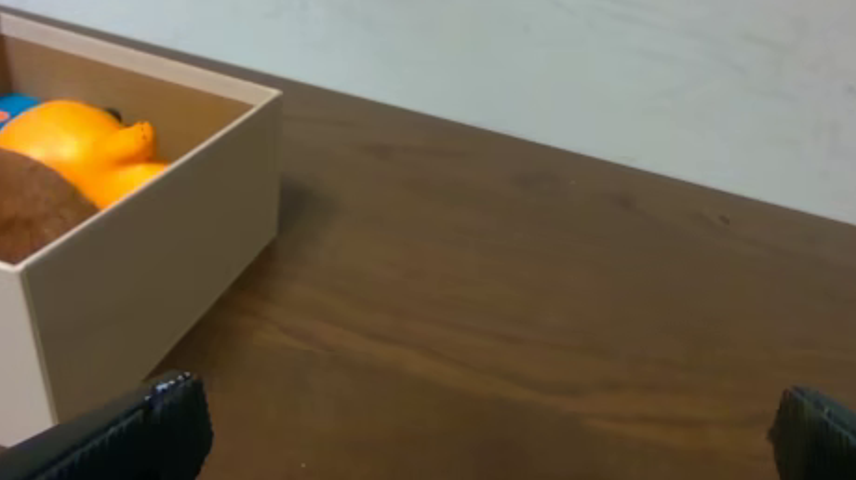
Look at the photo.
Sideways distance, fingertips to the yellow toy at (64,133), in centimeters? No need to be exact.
Left: 22 cm.
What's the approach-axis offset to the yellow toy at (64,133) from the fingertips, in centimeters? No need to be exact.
23 cm.
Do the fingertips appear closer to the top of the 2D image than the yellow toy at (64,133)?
No.
